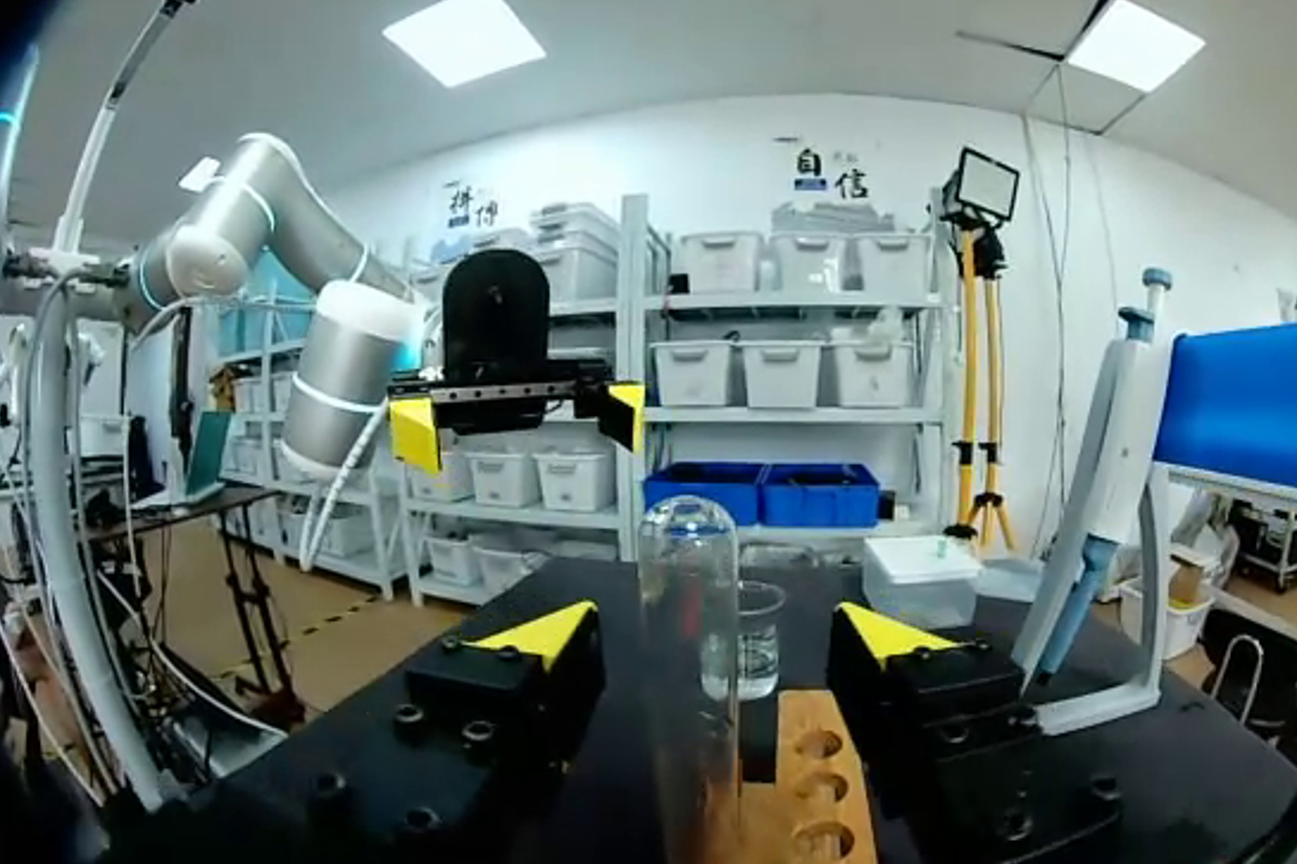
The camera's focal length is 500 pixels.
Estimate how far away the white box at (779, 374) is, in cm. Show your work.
Physical size: about 24.5 cm
Endpoints: (746, 374), (817, 374)
Apparent size = 817 - 746 = 71 px
Distance from the camera = focal length * physical size / apparent size = 500 * 24.5 / 71 = 172.5 cm
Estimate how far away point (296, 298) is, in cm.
250.9
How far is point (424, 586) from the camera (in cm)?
206.1
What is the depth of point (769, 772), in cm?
26.3
